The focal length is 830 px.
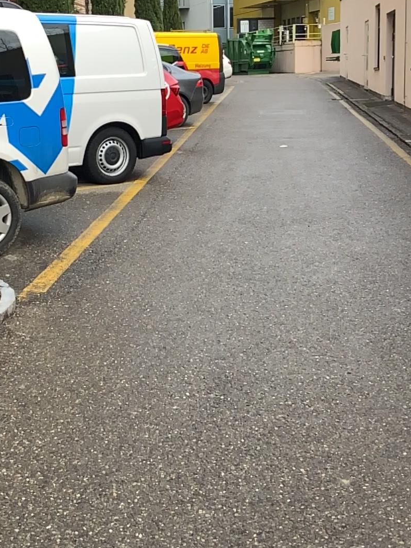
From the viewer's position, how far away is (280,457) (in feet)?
10.6

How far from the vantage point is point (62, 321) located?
15.2ft

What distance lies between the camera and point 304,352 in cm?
424

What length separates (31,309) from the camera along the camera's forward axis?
4816 millimetres

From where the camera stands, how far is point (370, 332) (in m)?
4.49

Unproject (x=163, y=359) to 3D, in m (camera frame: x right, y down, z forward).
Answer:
(-0.21, 0.42, 4.14)

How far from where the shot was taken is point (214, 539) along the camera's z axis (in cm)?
271

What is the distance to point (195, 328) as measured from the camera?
4.55 meters

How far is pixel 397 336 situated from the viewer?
14.6 feet

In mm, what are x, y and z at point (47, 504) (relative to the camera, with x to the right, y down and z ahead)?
(-538, 775, 2879)

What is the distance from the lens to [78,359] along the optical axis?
4128 millimetres
